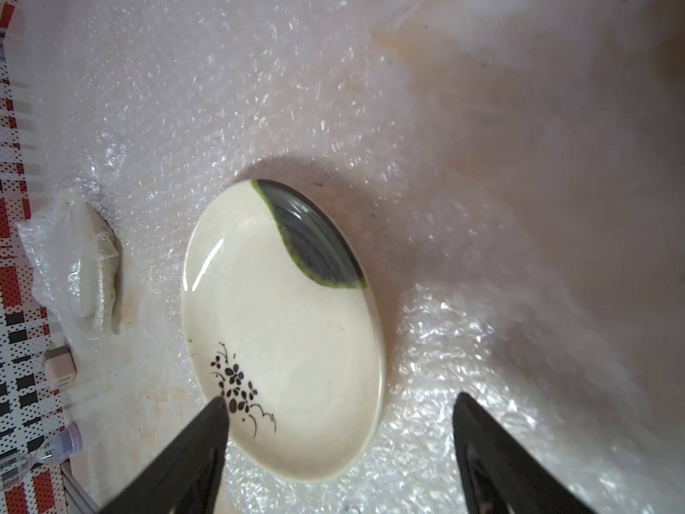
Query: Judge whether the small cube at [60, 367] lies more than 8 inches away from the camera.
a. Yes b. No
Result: a
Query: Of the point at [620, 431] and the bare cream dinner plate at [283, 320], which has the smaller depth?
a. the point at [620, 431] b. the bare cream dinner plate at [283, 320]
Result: a
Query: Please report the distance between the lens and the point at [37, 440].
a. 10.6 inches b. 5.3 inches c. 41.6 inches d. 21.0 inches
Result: d
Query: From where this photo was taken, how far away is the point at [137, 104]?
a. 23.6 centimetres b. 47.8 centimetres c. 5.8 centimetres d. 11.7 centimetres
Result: a
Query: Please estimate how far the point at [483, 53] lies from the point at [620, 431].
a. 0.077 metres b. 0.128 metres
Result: b
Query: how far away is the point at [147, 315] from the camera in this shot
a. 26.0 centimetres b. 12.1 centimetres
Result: a
